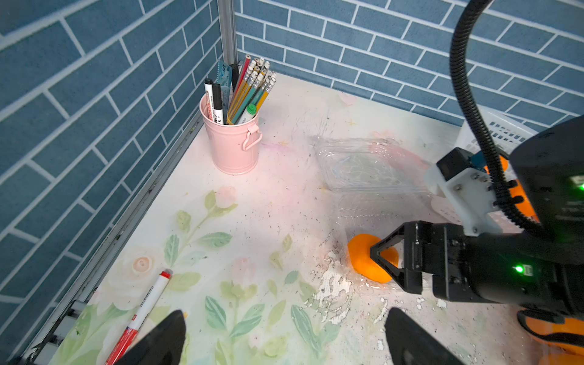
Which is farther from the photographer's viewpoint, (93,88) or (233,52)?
(233,52)

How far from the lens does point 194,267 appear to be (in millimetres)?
313

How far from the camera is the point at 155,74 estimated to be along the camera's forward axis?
14.80 inches

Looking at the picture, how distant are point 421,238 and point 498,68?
58.1 cm

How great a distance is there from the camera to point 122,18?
0.955ft

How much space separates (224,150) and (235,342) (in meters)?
0.27

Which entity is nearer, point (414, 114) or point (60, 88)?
point (60, 88)

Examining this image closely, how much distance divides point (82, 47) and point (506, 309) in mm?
726

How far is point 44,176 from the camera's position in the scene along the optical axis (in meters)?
0.25

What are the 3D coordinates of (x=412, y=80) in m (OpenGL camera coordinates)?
(0.348, 0.292, -0.559)

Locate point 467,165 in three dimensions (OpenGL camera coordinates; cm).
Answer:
(18.7, 2.8, -20.9)

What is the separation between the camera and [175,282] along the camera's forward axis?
0.986 feet

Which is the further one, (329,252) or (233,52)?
(233,52)

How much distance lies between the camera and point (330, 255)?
350 mm

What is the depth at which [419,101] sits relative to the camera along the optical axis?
0.59m

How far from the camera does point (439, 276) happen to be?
18.0 centimetres

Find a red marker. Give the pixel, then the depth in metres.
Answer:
(145, 312), 0.274 metres

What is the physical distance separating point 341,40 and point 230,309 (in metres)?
0.62
